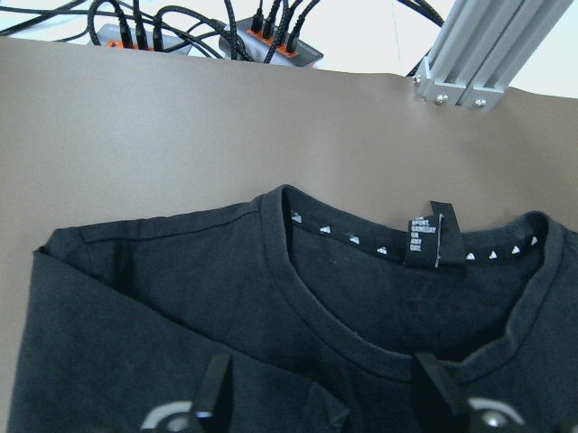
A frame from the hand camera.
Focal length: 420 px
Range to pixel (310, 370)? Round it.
24 centimetres
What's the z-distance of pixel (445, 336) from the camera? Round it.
27 centimetres
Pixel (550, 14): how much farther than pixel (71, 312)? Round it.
7 centimetres
